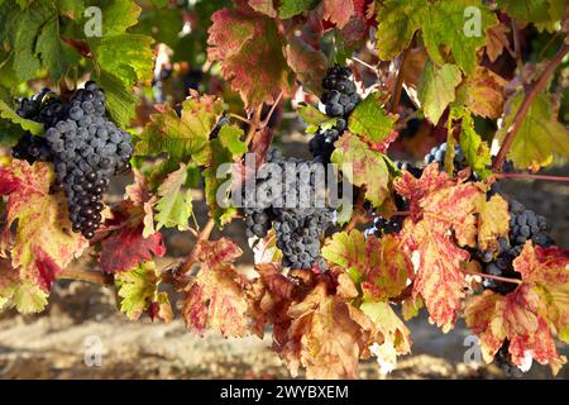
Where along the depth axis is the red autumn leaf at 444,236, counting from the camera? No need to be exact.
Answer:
Roughly 4 feet
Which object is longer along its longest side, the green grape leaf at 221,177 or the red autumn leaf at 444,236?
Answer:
The red autumn leaf
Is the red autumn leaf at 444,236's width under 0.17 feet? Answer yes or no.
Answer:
No
